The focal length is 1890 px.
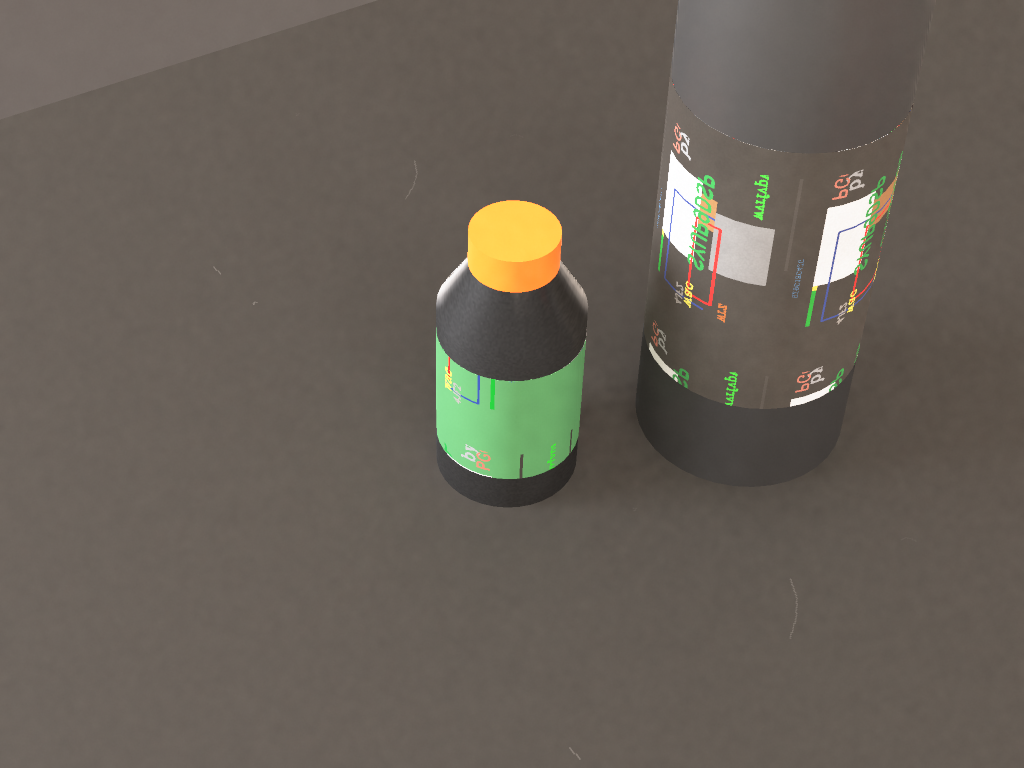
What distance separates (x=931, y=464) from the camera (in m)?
0.680

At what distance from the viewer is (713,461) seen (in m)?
0.663

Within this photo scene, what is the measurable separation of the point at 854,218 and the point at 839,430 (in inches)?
4.61

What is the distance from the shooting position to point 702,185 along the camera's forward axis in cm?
58.7

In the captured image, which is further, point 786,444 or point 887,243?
point 887,243

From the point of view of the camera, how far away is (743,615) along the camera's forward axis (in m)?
0.629

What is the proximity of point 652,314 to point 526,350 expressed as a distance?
0.062 meters

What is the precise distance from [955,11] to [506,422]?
1.239ft

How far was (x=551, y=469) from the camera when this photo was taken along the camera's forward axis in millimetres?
653

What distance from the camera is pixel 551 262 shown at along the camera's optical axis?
1.966 ft

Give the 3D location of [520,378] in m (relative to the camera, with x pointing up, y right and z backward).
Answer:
(0.002, 0.003, -0.614)

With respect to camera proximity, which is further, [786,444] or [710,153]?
[786,444]

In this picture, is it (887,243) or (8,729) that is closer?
(8,729)

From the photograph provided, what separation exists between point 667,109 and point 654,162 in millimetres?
199

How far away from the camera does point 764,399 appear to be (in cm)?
63.8

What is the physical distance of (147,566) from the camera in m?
0.637

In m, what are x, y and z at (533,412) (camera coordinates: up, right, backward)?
(-0.009, 0.007, -0.627)
